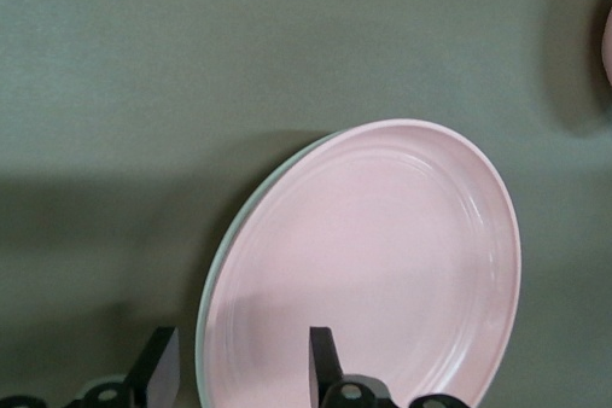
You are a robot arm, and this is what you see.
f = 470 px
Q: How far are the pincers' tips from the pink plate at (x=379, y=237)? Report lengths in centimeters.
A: 11.8 centimeters
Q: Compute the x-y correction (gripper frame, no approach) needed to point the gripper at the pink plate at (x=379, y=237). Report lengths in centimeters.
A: right by 6.9 centimeters / up by 2.0 centimeters
